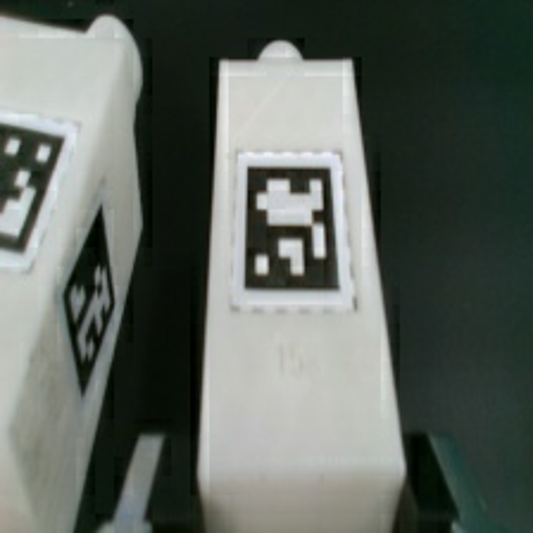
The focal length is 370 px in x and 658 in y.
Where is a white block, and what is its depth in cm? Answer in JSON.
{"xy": [301, 429], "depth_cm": 6.0}
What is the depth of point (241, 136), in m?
0.083
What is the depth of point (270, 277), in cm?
7.0
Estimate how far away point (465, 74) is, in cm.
16.3
